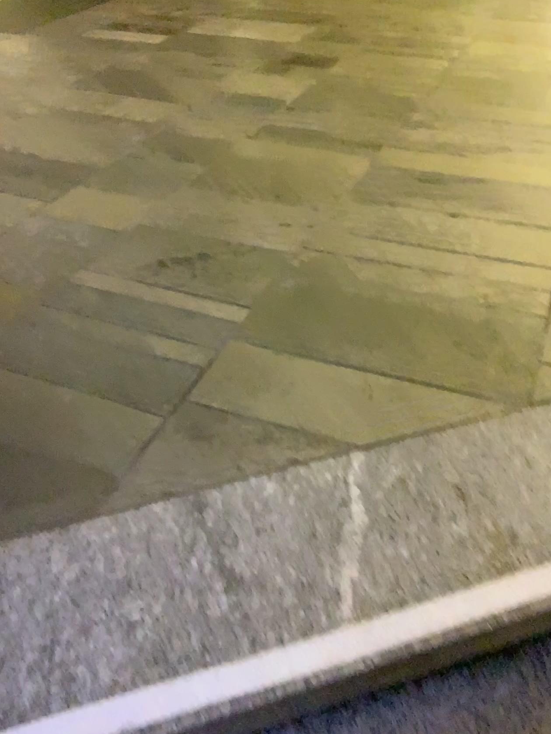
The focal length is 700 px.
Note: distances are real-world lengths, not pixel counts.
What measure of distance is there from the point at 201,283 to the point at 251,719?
98 cm

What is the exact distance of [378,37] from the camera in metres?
3.43

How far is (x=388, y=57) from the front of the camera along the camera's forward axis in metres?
3.16

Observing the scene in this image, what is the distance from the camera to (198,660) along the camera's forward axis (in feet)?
2.99

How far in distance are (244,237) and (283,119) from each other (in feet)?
2.99

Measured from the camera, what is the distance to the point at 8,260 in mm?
1755

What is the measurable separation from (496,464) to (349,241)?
80cm

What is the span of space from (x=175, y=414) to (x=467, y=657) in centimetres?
63

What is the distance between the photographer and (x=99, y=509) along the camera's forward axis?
111 centimetres

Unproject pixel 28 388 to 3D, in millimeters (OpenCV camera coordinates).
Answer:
(-475, 42, 1355)

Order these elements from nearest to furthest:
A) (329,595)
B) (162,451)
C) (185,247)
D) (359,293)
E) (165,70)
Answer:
(329,595) < (162,451) < (359,293) < (185,247) < (165,70)

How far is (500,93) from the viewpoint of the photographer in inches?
108

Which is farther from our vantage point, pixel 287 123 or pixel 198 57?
pixel 198 57

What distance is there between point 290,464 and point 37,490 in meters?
0.42

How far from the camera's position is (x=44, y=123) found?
8.36 ft

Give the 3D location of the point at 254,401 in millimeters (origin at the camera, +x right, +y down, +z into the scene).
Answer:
(-39, 65, 1310)

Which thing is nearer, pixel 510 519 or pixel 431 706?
pixel 431 706

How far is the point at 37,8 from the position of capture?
413 centimetres

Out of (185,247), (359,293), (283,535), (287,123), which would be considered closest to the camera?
(283,535)

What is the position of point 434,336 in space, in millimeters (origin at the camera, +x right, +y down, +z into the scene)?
(330, -64, 1452)

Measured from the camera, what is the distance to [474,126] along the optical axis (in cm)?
244

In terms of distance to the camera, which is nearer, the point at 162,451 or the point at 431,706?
the point at 431,706

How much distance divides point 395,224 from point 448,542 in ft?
3.38
